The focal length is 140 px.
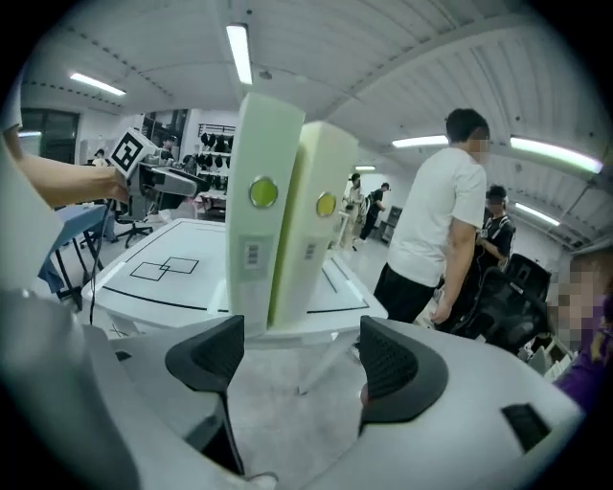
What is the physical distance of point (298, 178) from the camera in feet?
0.53

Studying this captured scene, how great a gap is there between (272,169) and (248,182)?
0.095ft

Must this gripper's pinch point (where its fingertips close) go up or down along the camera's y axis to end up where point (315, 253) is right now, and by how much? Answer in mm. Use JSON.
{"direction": "up", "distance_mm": 43}

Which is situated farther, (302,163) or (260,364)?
(260,364)

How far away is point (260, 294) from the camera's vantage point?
20.1 cm

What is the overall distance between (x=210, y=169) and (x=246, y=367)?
3375mm

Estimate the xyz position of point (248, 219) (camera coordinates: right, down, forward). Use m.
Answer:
(-0.063, -0.030, 0.156)

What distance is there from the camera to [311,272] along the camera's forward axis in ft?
0.71

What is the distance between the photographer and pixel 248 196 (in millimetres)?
146

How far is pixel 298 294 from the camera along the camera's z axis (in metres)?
0.23

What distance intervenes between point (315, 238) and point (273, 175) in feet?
0.31

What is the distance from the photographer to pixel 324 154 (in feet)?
0.49

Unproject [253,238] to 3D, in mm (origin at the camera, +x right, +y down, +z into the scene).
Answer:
(-61, -9, 166)

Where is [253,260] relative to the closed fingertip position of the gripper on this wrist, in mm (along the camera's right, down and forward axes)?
(-58, -34, 71)

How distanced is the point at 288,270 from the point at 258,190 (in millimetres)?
112

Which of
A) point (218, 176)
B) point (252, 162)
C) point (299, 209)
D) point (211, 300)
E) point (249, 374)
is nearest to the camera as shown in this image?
point (252, 162)

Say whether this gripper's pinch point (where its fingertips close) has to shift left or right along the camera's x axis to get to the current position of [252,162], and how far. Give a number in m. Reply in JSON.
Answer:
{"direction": "left", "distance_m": 0.047}

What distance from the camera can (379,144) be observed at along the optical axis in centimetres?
342.4

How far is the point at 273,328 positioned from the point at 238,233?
0.633 ft

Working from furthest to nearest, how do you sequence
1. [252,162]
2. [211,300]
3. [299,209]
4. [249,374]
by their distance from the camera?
[249,374]
[211,300]
[299,209]
[252,162]

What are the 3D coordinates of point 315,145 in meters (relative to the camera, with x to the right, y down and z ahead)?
(0.012, -0.111, 0.141)

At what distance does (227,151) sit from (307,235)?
337.2 cm

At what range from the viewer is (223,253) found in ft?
1.51

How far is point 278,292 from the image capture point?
0.22m

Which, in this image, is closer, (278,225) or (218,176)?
(278,225)

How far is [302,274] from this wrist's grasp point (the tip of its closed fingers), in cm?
10.5
